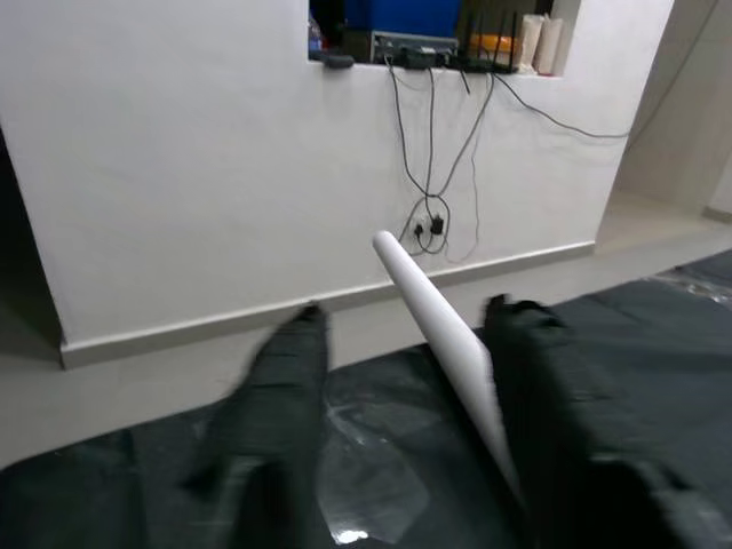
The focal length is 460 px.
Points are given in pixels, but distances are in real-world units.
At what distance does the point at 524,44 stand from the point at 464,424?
1689 mm

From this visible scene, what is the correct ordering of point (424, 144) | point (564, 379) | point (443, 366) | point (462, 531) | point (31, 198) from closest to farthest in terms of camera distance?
point (564, 379) < point (462, 531) < point (443, 366) < point (31, 198) < point (424, 144)

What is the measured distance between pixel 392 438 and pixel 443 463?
1.15 inches

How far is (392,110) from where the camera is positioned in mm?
1414

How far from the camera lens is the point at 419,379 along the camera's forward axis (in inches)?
11.48

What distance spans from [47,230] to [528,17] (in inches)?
63.60

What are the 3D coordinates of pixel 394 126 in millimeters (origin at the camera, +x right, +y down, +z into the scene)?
(85, -436, 1438)

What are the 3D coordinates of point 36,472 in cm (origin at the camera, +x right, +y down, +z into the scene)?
(-15.2, 9.5, 21.3)

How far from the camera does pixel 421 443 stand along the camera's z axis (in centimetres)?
24.5

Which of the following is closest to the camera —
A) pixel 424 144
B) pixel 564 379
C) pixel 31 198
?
pixel 564 379

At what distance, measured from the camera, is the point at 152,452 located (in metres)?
0.227

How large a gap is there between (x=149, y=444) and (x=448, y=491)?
0.150m

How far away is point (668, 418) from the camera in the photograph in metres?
0.272

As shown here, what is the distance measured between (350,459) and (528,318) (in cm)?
17.5

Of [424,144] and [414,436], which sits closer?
[414,436]

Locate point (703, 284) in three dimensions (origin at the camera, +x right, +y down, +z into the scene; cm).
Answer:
(32.2, 1.6, 44.2)

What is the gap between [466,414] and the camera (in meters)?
0.267

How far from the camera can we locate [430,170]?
1.568 metres

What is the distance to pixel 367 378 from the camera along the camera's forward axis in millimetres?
290

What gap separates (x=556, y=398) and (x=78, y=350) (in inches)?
57.70

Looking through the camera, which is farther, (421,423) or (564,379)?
(421,423)

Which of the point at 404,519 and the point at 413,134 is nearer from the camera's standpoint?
the point at 404,519

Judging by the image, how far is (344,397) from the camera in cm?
27.3
